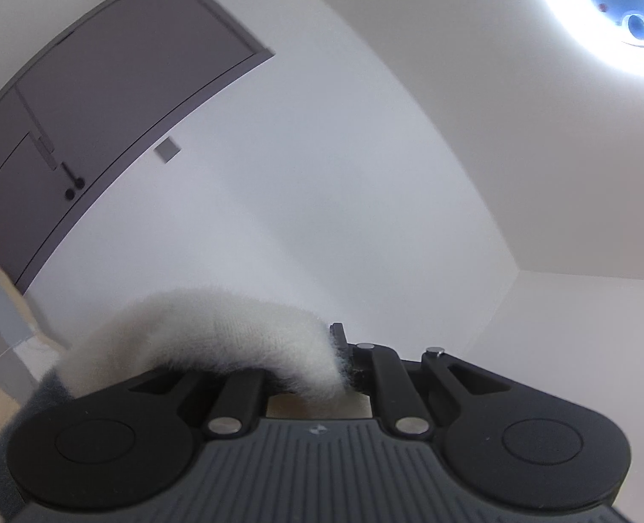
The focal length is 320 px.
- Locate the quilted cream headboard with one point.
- I can't tell, because I don't see any quilted cream headboard.
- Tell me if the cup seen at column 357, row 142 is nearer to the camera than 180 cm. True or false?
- No cup in view, so I can't say.
